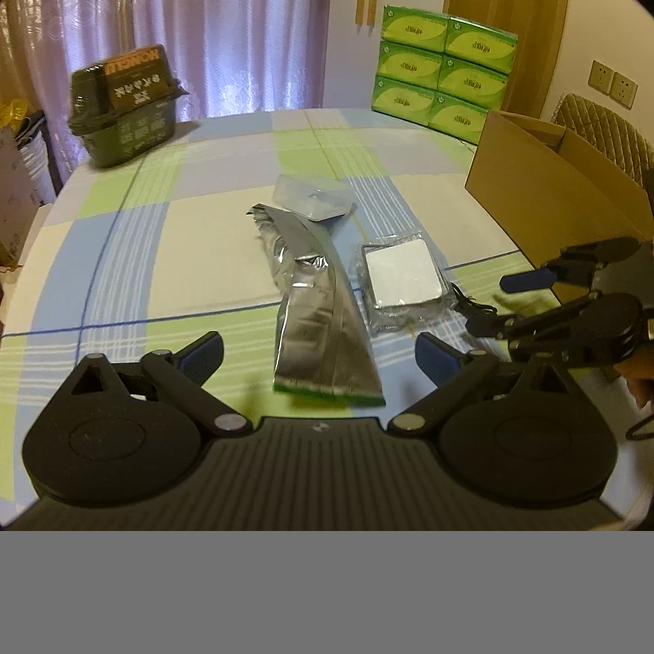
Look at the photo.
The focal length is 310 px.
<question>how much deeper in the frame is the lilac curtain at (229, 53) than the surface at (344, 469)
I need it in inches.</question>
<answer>40.7 in</answer>
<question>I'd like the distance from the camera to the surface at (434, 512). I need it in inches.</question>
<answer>1.4 in</answer>
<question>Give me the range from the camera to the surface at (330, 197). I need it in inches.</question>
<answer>14.0 in</answer>
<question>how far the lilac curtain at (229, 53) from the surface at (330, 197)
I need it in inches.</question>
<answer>46.9 in</answer>
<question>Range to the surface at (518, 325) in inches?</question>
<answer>6.5 in</answer>
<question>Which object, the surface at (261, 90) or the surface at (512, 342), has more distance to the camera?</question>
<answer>the surface at (261, 90)</answer>
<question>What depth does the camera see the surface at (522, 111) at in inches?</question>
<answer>28.6 in</answer>
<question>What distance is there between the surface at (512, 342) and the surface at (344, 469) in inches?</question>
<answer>6.5 in</answer>
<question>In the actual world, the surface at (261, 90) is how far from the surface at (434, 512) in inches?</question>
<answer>59.7 in</answer>
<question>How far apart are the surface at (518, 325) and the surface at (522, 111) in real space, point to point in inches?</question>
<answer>36.2 in</answer>
